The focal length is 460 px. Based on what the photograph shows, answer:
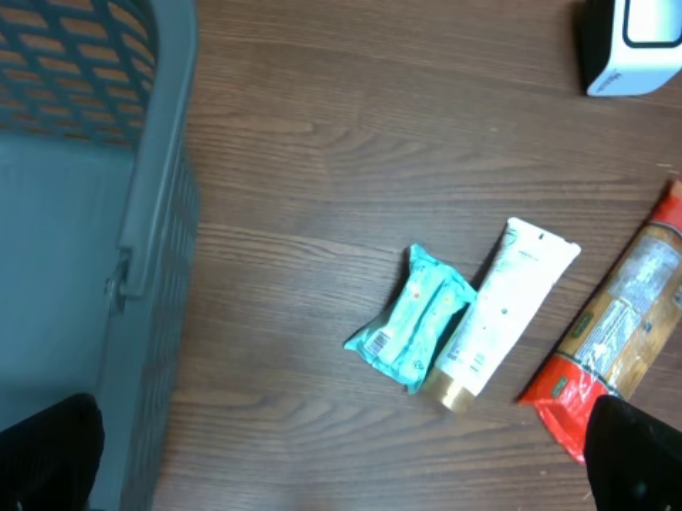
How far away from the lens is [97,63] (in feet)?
0.962

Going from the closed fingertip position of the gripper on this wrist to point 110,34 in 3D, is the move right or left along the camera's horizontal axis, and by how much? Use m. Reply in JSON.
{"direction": "left", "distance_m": 0.134}

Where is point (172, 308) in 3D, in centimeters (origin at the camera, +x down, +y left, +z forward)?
(4.2, 13.3, 36.4)

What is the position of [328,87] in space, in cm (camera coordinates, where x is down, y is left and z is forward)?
(-18.3, 1.3, 50.1)

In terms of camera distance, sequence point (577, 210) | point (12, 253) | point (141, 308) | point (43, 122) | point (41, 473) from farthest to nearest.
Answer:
point (577, 210) → point (12, 253) → point (43, 122) → point (141, 308) → point (41, 473)

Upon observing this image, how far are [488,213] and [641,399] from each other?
0.844ft

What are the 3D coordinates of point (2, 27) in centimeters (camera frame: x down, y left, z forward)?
(-13.6, 20.3, 27.2)

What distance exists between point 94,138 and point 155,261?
306 millimetres

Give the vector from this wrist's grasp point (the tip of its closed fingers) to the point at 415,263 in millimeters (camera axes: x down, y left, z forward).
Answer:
(-26, -74, 358)

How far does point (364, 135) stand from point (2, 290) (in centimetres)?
38.9

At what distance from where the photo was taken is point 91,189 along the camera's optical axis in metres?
0.454

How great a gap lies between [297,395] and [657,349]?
0.380m

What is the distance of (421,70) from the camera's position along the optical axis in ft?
1.690

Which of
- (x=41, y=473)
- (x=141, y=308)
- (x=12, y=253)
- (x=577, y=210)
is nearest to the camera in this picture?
(x=41, y=473)

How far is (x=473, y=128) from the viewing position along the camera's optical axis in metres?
0.512

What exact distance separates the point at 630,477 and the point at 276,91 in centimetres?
48.5

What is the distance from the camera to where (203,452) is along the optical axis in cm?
43.8

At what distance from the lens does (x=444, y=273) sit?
0.450 metres

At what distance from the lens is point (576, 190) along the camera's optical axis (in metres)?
0.515

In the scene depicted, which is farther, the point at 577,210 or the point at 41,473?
the point at 577,210

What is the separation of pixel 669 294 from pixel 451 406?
269mm

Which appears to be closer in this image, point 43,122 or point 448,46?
point 43,122

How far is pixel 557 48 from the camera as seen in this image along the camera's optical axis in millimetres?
537

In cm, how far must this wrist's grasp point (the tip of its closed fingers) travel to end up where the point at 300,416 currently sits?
38.0

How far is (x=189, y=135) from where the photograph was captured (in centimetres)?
47.8

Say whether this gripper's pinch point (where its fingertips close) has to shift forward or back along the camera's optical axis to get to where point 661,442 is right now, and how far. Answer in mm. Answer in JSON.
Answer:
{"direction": "back", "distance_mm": 25}
